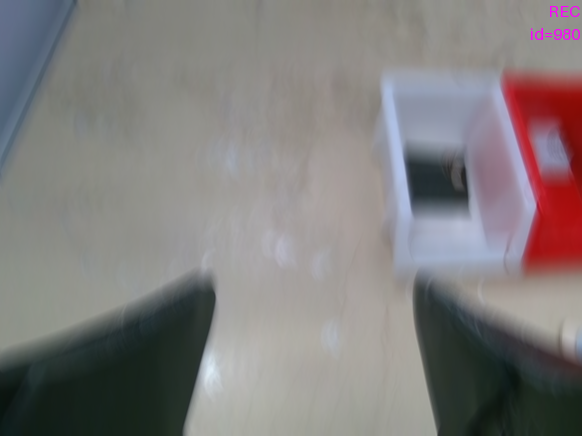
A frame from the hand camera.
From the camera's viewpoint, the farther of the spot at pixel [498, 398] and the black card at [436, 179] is the black card at [436, 179].
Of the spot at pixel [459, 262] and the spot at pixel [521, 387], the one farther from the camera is the spot at pixel [459, 262].
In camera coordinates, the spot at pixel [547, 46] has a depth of 48.7 centimetres.
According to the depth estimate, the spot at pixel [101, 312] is 36.1 centimetres from the camera.
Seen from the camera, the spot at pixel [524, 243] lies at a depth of 32.1 centimetres.
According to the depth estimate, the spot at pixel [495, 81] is 36.2 centimetres from the camera.
